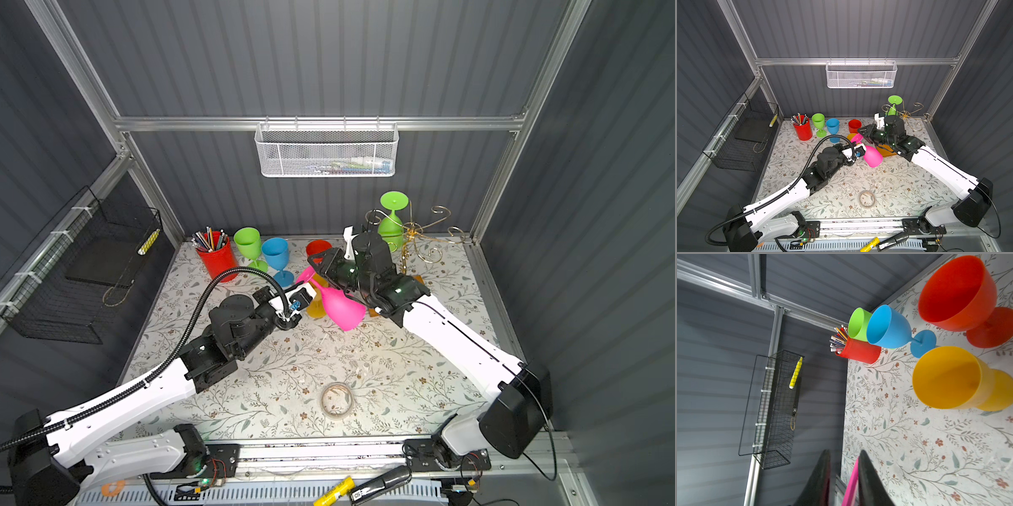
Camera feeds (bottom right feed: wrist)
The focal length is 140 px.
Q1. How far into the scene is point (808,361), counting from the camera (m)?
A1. 0.702 m

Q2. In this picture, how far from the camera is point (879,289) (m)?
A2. 0.540 m

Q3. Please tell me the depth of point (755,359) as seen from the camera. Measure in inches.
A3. 22.4 in

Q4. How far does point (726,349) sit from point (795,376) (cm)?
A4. 30.0 cm

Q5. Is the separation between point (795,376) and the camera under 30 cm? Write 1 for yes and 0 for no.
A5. 0

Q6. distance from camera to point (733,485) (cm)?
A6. 52.5 cm

